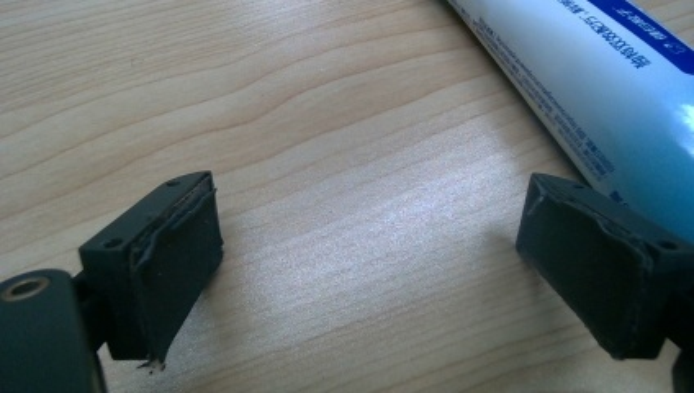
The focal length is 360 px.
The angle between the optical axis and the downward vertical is 24 deg.
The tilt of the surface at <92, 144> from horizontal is 0 deg.
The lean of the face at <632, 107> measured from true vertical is 44 deg.
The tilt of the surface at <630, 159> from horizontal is 66 deg.
